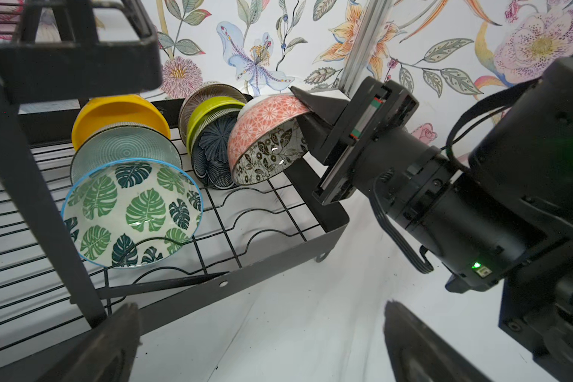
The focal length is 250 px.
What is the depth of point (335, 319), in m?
0.284
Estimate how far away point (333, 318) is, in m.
0.284
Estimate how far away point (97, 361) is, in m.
0.072
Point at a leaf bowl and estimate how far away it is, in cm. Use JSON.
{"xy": [132, 209], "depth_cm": 28.7}
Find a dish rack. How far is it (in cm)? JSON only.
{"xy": [6, 299], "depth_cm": 24.1}
